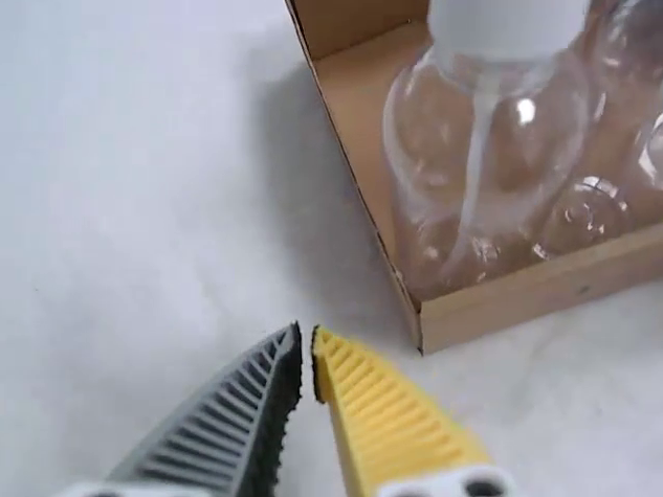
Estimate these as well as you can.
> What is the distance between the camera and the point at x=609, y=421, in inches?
7.0 inches
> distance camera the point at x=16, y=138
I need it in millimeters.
265 millimeters
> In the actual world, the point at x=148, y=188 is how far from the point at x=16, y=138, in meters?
0.090 meters
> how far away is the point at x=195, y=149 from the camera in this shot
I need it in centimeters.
25.0 centimeters
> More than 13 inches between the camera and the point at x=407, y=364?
nope
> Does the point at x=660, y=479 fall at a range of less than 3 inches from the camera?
nope
